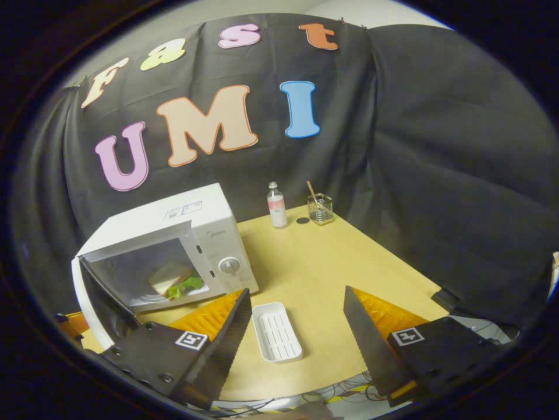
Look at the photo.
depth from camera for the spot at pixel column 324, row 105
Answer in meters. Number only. 0.665
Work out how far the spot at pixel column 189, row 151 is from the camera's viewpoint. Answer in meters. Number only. 0.612
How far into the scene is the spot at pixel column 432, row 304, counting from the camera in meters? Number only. 0.258
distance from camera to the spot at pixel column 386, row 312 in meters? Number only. 0.085
